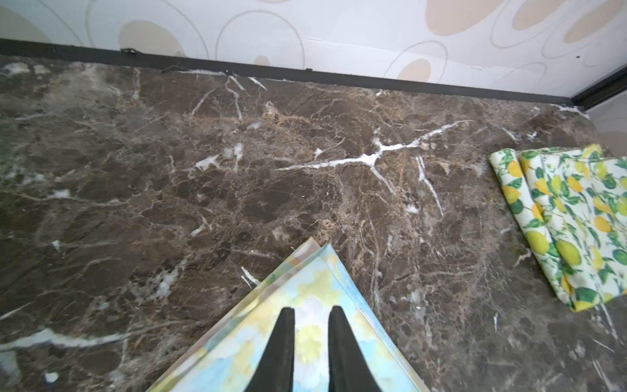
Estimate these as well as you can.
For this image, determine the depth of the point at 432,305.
About 20 centimetres from the camera.

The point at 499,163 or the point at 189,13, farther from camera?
The point at 499,163 sits farther back.

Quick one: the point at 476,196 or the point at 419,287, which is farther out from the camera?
My answer is the point at 476,196.

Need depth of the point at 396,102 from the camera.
Close to 28 centimetres.

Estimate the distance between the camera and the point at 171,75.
21 centimetres, roughly.

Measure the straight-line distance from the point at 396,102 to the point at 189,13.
Straight line: 24 centimetres.

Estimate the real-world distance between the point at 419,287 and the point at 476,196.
Roughly 14 centimetres.

